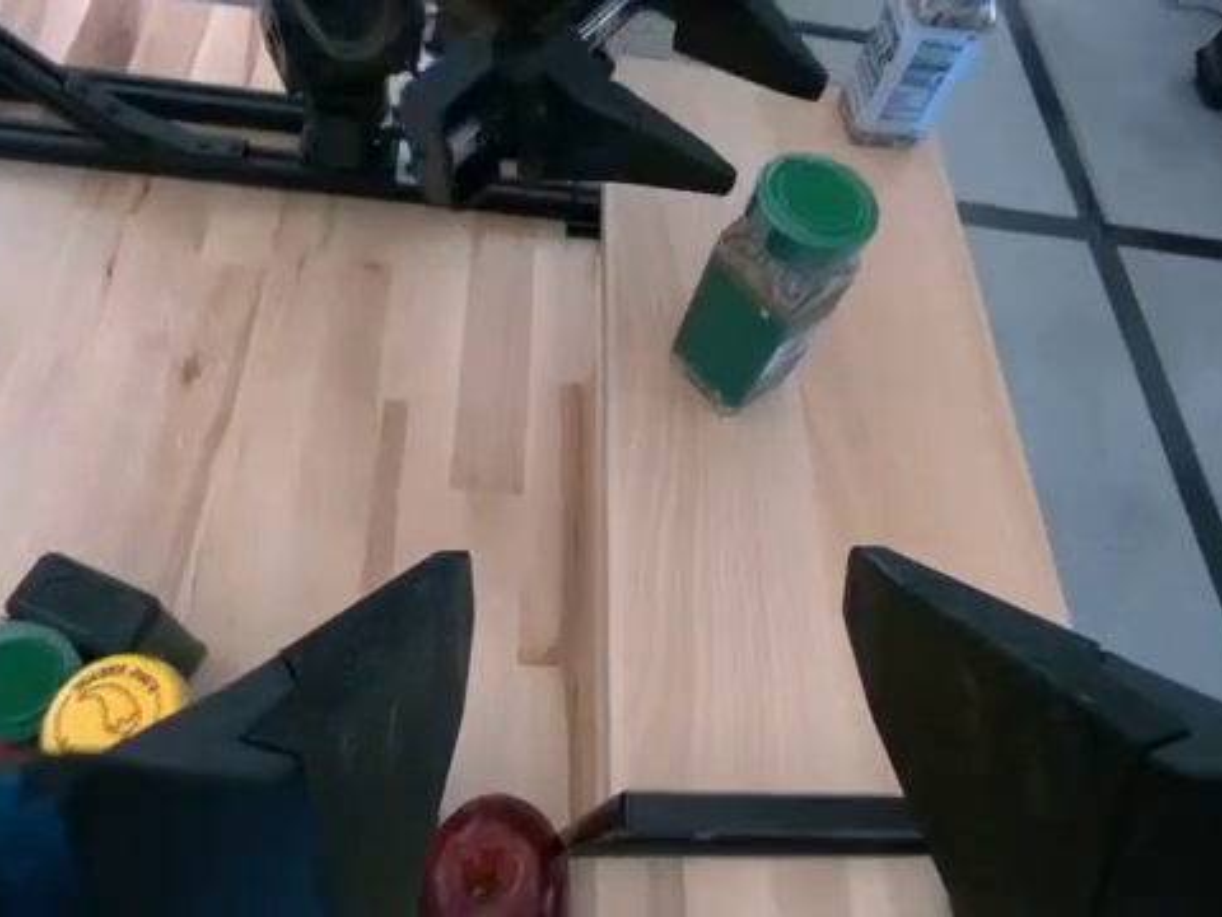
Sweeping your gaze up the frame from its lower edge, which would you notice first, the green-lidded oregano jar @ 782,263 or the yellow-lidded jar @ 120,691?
the yellow-lidded jar
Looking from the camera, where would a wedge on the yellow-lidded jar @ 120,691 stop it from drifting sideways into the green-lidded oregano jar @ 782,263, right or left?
right
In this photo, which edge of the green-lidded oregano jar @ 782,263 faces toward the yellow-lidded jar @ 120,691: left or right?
left
